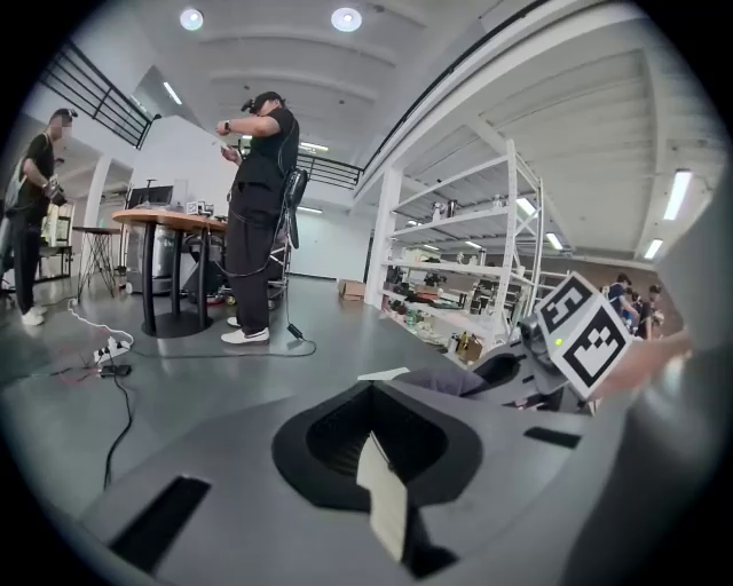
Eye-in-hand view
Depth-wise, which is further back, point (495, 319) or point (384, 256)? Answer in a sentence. Point (384, 256) is more distant.
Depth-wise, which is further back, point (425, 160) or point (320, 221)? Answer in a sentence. Point (320, 221) is more distant.
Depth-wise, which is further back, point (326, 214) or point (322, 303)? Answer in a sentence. Point (326, 214) is more distant.
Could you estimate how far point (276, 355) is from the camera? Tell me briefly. Around 0.93 meters.
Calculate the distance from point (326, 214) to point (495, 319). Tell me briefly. 5.68 meters or so.
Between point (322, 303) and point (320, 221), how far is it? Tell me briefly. About 4.05 meters.
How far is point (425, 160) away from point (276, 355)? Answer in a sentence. That's roughly 3.38 meters.
